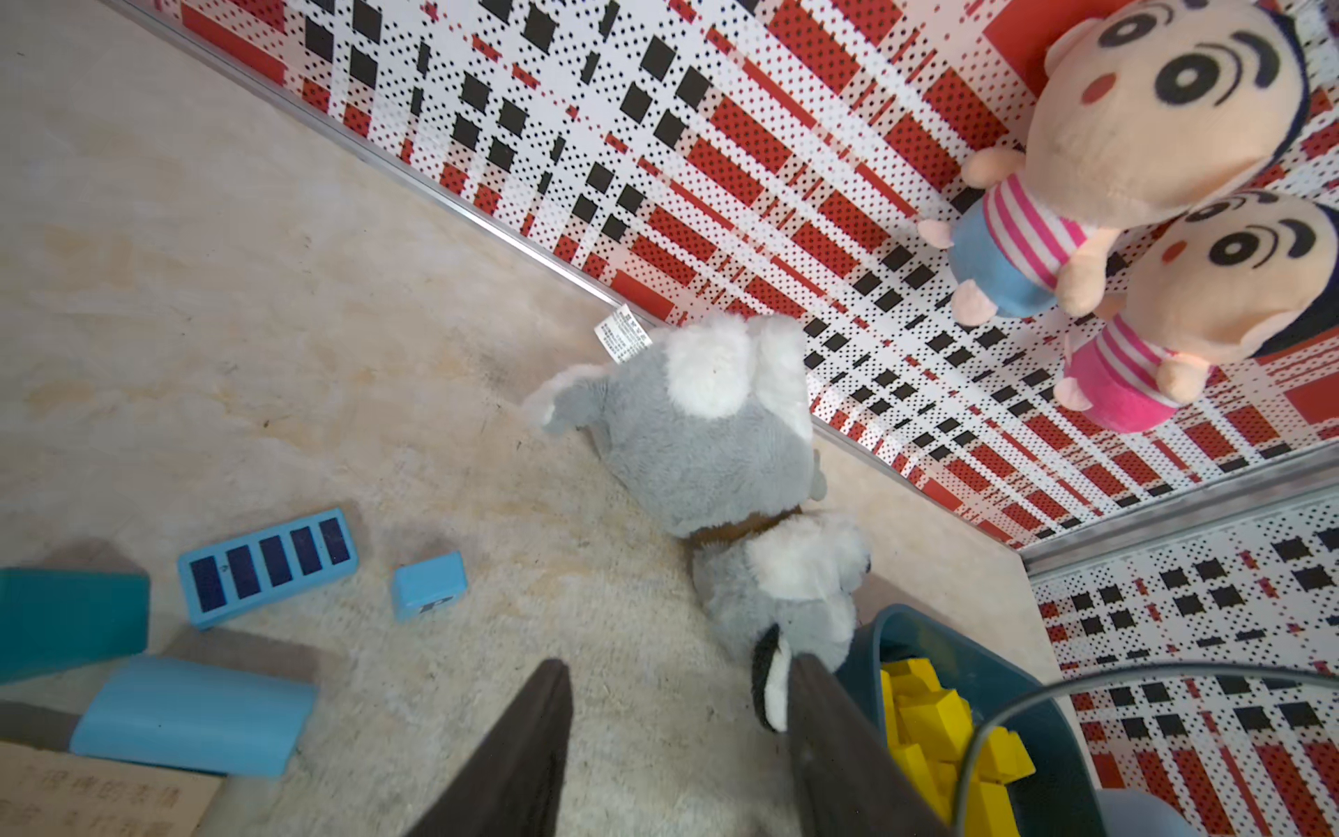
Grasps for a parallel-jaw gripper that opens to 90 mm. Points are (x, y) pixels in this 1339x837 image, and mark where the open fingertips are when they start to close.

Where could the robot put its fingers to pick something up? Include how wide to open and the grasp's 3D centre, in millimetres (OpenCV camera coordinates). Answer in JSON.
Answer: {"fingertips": [[416, 552], [433, 636]], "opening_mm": 41, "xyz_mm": [-128, 86, 239]}

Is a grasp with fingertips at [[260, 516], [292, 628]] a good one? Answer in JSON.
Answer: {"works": true}

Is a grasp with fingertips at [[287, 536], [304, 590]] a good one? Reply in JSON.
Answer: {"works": false, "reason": "too_narrow"}

